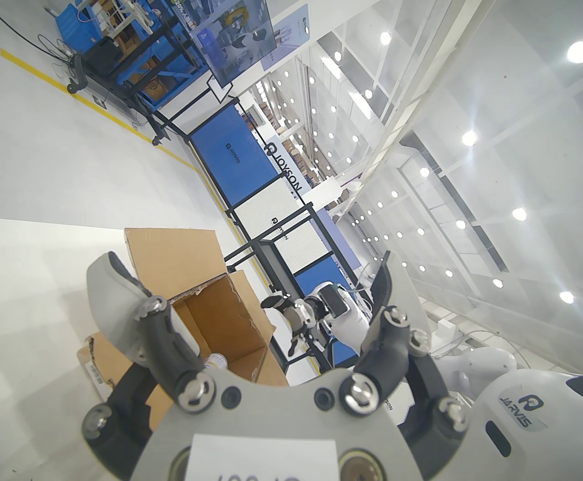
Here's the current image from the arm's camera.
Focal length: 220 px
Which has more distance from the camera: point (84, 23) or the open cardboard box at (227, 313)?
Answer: point (84, 23)
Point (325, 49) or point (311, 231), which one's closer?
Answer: point (311, 231)
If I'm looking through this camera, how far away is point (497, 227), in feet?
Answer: 13.6 ft
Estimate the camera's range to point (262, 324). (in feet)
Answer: 2.1 ft
